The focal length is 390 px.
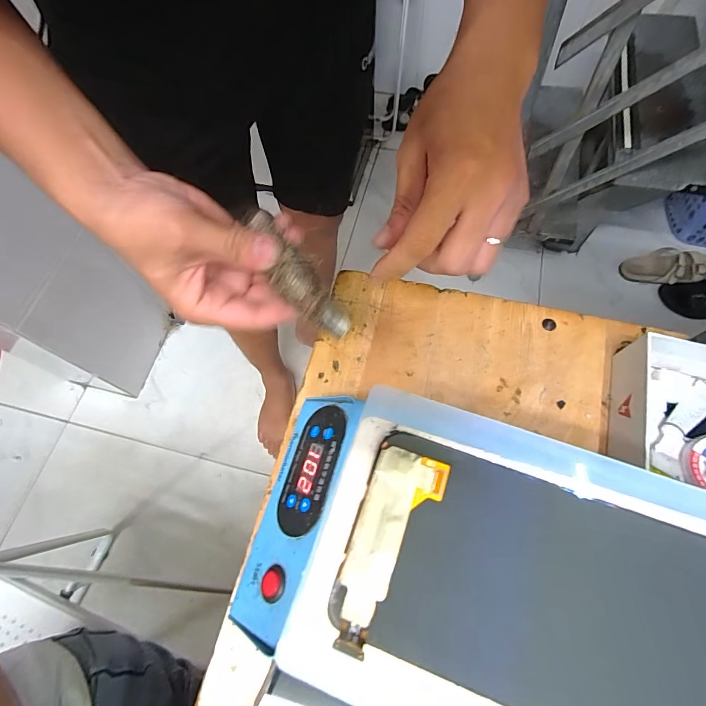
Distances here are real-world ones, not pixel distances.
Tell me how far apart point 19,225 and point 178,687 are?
77.6 centimetres

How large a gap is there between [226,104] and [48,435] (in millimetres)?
988

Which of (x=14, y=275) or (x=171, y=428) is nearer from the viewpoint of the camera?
(x=14, y=275)

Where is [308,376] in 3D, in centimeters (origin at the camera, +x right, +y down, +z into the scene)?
(-3.6, 1.9, 31.8)

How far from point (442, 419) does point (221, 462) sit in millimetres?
922

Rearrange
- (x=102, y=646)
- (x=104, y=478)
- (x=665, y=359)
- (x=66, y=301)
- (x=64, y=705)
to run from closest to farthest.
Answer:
1. (x=665, y=359)
2. (x=64, y=705)
3. (x=102, y=646)
4. (x=66, y=301)
5. (x=104, y=478)

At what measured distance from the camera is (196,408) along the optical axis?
3.391 feet

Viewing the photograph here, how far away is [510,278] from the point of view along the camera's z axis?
46.48 inches

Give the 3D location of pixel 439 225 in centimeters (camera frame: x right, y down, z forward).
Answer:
(5.0, -7.5, 22.8)

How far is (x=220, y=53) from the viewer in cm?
39.6

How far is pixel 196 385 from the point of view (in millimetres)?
1058

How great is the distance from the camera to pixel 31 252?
2.365 feet

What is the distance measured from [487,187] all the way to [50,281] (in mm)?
854

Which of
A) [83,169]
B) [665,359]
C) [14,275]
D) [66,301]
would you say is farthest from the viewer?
[66,301]

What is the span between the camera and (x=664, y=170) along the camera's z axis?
784 mm

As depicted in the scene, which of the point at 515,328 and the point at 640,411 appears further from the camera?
the point at 515,328

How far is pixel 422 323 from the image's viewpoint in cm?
33.3

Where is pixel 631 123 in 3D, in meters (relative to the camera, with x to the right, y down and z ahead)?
(0.586, -0.483, 0.820)

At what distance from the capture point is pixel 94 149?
0.251 meters

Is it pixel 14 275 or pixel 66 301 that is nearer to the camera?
pixel 14 275

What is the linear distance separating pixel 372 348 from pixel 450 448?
17.6 cm

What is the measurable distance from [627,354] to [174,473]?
0.975 m

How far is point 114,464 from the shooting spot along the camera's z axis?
3.204ft
